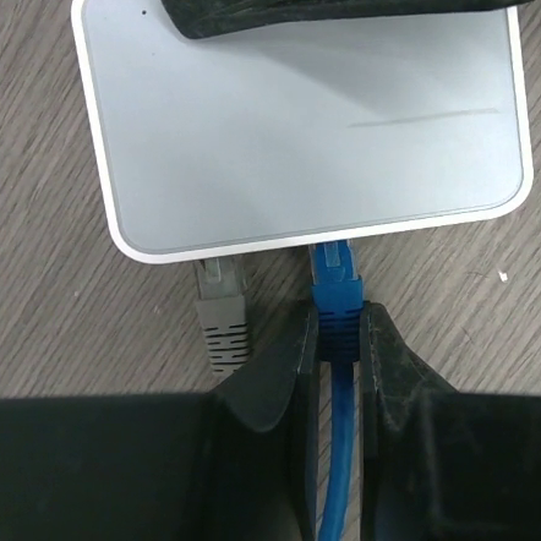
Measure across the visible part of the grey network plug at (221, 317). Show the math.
Physical size: about 1.3 cm
Endpoints: (198, 320), (245, 315)
Apparent size = sqrt((245 - 198)^2 + (320 - 315)^2) = 47 px
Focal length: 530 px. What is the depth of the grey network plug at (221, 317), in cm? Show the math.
Distance = focal length * physical size / apparent size = 530 * 1.3 / 47 = 14.7 cm
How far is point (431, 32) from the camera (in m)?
0.121
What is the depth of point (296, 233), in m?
0.128
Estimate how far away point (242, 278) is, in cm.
15.1
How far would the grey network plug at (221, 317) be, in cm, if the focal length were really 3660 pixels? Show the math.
Distance = focal length * physical size / apparent size = 3660 * 1.3 / 47 = 101.2 cm
